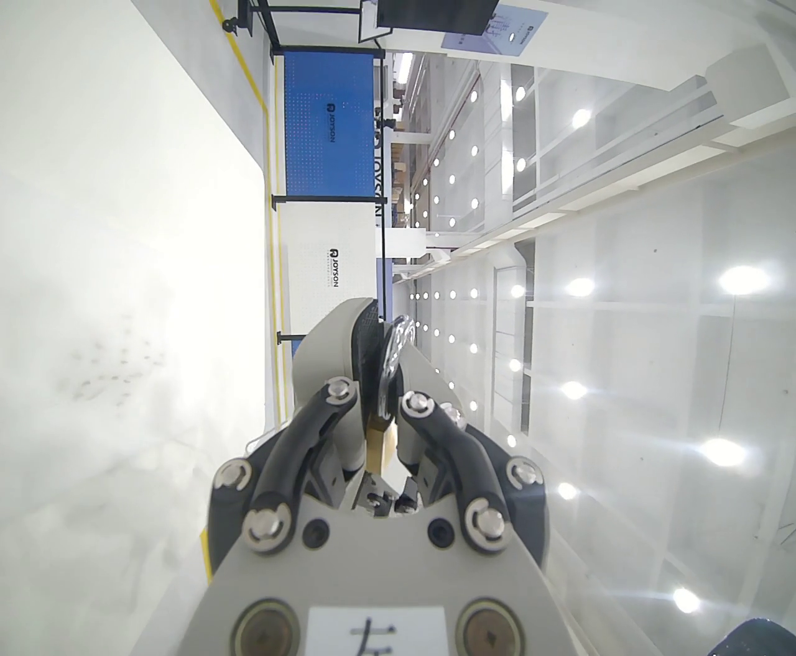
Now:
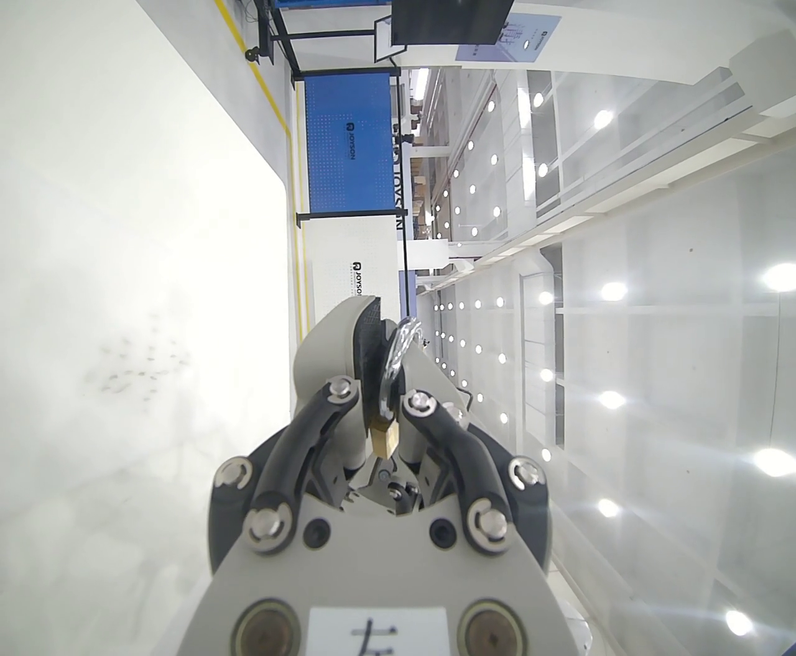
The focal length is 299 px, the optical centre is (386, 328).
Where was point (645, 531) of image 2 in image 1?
[600, 513]
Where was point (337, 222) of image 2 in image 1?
[314, 207]
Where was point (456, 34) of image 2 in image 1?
[443, 21]
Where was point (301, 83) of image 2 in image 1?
[280, 58]
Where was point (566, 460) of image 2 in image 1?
[529, 446]
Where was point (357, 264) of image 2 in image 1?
[334, 251]
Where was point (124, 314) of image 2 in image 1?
[95, 316]
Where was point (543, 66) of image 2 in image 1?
[527, 61]
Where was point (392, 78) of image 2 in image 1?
[375, 60]
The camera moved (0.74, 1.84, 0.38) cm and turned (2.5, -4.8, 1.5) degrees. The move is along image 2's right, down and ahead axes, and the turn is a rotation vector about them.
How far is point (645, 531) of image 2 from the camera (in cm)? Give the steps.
Match in image 1: (600, 513)
Lens distortion: too large to triangulate
Depth by eye ≈ 363.0 cm
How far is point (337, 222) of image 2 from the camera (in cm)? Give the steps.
Match in image 1: (314, 207)
Lens distortion: small
Corrected for the turn = (314, 207) rotated by (-2.5, 4.8, -1.5) degrees = (338, 225)
Parallax in y = 225 − 222 = 3 px, too small to triangulate
Depth by eye ≈ 312.4 cm
